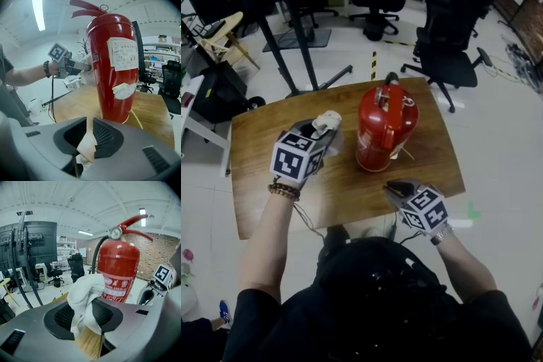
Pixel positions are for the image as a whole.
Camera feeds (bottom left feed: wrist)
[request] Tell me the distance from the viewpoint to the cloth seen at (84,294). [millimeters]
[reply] About 71 mm from the camera.
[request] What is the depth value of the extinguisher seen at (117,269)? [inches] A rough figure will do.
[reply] Approximately 5 in.
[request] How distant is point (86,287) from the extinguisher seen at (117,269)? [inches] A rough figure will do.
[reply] About 3 in.
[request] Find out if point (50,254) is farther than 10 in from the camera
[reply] yes
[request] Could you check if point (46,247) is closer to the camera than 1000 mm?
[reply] yes
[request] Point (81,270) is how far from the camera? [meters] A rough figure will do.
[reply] It's about 1.67 m away.
